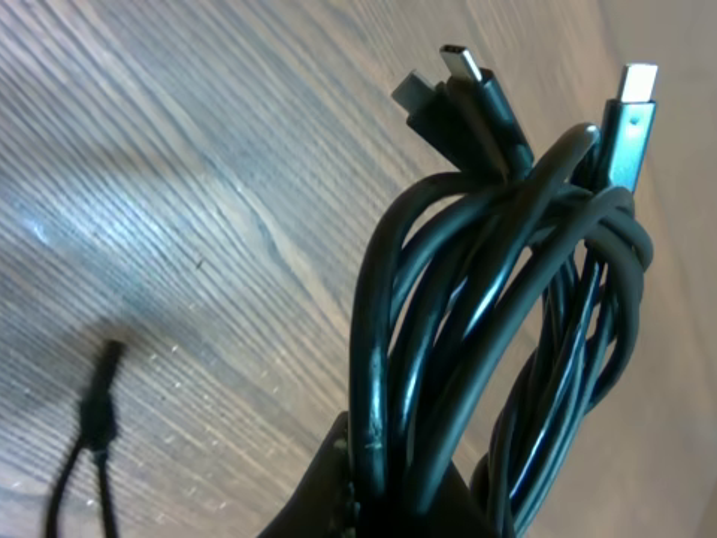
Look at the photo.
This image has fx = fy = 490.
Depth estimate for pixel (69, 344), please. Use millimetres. 227 mm
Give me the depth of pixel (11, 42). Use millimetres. 203 mm
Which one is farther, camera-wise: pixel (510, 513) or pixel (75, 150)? pixel (75, 150)
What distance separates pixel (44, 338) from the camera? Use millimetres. 221 mm
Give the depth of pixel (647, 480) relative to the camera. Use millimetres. 622 mm
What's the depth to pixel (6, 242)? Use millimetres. 210 mm
